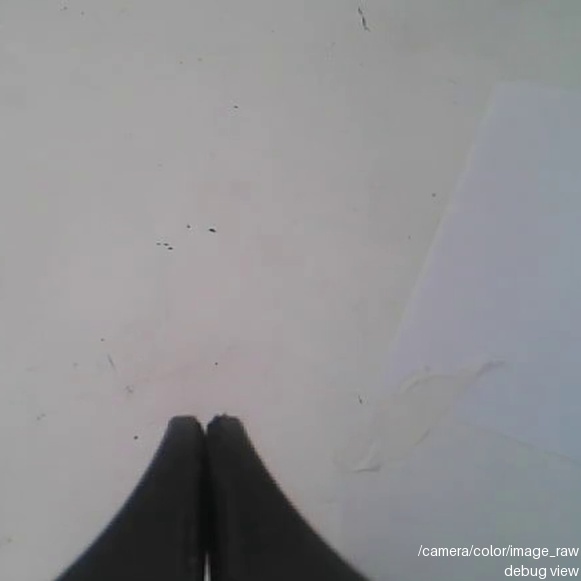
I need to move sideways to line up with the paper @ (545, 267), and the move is 0.149m right.
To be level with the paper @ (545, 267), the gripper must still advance 0.169m.
